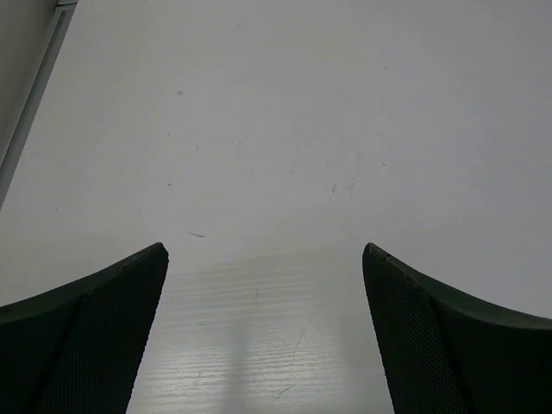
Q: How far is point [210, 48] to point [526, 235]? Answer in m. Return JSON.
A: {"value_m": 0.347}
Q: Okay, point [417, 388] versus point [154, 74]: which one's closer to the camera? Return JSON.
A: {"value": "point [417, 388]"}
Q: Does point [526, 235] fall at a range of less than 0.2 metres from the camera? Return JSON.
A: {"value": false}
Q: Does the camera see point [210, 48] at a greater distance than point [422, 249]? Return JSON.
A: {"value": true}
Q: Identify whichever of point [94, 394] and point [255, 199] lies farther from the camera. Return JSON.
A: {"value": "point [255, 199]"}
